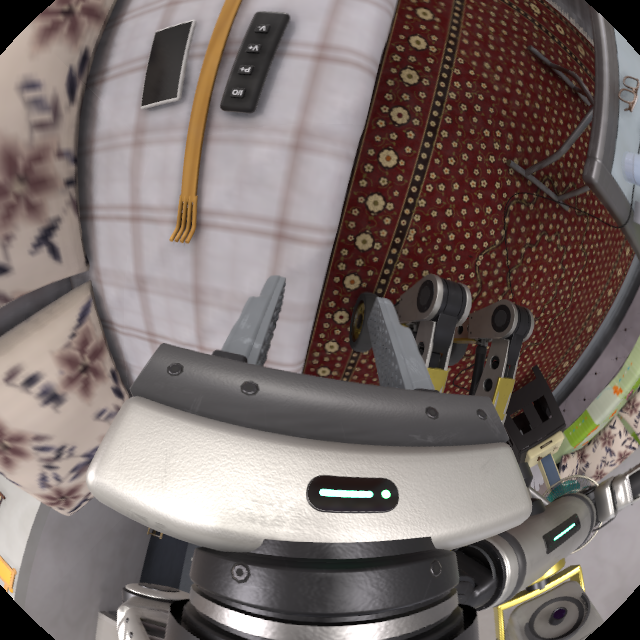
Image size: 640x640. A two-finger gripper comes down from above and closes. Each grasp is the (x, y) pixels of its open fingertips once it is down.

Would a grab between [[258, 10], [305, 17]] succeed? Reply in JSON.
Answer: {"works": false, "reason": "slips"}

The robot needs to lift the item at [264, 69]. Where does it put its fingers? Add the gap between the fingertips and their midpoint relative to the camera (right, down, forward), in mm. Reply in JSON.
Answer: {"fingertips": [[230, 59], [281, 63]], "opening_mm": 73, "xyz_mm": [-84, -338, 191]}

